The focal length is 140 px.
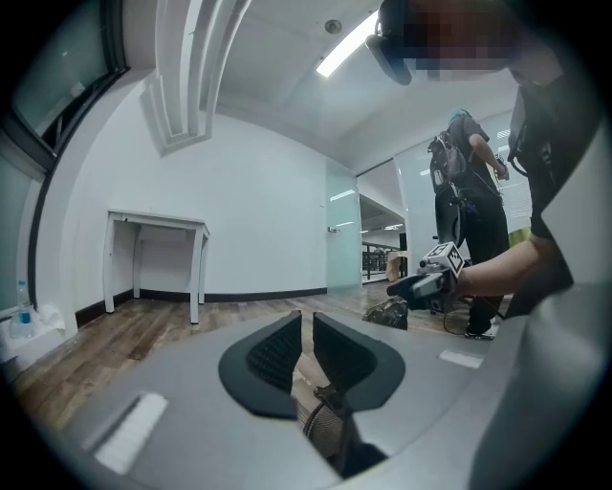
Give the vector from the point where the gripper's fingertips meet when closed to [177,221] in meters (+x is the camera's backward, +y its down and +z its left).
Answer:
(-0.724, -0.203, 0.920)

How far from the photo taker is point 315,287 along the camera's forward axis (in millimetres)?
2080

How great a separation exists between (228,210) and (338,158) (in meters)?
2.38

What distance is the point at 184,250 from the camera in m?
1.28

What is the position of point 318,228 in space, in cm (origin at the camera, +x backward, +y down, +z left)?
(-223.4, -22.1, -22.4)

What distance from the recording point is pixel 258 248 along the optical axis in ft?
5.67

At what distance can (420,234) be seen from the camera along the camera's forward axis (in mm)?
1747

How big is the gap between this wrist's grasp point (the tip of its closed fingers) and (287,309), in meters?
1.45

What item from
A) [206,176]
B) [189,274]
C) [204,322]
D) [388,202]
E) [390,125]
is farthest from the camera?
[388,202]

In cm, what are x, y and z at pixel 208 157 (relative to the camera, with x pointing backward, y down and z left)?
(-147.5, -107.6, 120.9)

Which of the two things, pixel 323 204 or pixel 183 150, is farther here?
pixel 323 204

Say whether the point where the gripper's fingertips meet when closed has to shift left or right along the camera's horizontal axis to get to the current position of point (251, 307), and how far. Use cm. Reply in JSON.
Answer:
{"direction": "left", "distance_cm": 55.2}

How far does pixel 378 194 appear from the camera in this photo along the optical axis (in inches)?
136.62

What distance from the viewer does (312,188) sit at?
224.9cm

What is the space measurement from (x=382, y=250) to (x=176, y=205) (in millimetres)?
4413

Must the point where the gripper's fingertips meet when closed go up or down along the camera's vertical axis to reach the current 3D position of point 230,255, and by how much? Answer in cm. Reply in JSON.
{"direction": "down", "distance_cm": 9.3}

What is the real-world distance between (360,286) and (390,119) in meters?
3.29

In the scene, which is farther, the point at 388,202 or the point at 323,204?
the point at 388,202

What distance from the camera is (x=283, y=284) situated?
1840 mm

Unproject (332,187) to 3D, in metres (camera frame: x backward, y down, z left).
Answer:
(-2.489, -1.001, -0.501)

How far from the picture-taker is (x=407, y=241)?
1.90 meters

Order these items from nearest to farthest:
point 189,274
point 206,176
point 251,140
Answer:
point 189,274
point 206,176
point 251,140

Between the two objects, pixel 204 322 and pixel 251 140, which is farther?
pixel 251 140

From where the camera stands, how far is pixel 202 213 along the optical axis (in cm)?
141.8

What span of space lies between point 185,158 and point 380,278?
173.60 inches

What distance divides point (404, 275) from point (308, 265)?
2.52m

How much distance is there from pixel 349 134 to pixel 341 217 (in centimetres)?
196.5
